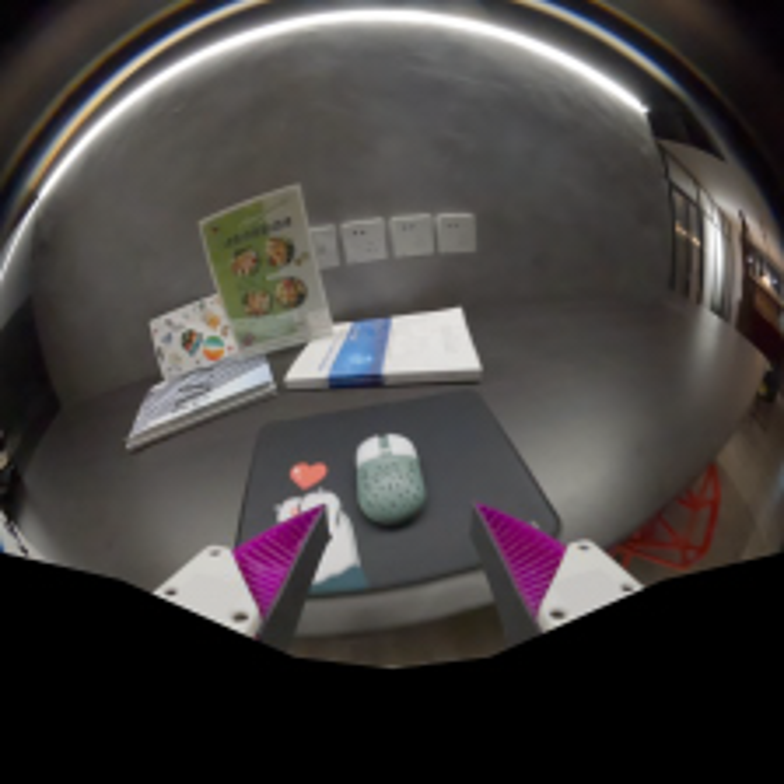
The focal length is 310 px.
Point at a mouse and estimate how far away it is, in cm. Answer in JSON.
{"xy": [390, 484], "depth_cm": 25.5}
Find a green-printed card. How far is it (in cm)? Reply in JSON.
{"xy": [264, 271], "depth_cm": 51.2}
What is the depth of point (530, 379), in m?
0.434
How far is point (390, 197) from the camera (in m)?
0.550
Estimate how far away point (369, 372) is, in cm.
44.7
